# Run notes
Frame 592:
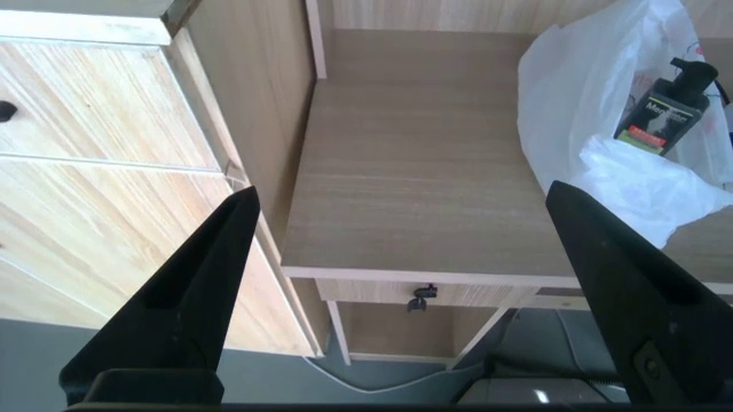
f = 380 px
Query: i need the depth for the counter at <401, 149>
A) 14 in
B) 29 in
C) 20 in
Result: C)
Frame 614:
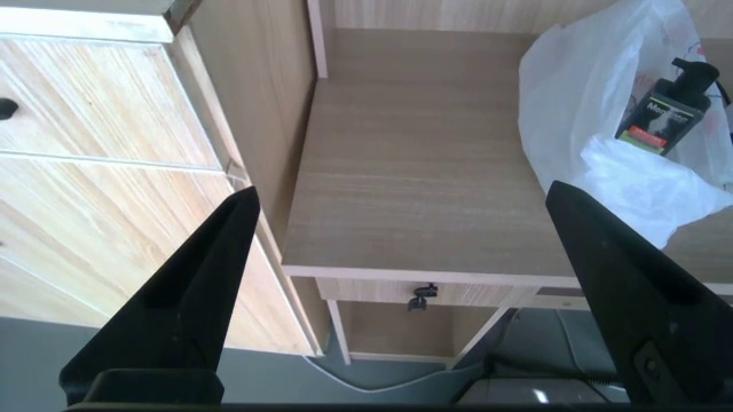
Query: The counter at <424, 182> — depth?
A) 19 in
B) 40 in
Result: A)
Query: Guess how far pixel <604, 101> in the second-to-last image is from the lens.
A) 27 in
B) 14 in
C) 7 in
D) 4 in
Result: B)
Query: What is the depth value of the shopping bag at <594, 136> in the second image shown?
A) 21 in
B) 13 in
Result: B)
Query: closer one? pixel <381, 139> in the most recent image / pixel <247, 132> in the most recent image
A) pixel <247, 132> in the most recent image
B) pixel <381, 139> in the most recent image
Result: A)
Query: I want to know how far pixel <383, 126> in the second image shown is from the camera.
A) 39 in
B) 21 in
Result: B)
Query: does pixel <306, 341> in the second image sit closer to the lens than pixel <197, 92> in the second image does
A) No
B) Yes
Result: A)
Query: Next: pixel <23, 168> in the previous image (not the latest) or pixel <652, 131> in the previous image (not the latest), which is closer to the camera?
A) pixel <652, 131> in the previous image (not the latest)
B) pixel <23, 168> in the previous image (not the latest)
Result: B)
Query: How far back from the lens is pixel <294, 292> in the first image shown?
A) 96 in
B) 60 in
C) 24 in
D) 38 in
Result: C)
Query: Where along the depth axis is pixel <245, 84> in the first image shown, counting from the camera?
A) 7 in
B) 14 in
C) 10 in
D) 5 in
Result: B)
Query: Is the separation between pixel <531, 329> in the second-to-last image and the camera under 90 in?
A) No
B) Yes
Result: B)
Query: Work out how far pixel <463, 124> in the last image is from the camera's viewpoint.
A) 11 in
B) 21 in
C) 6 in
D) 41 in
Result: B)
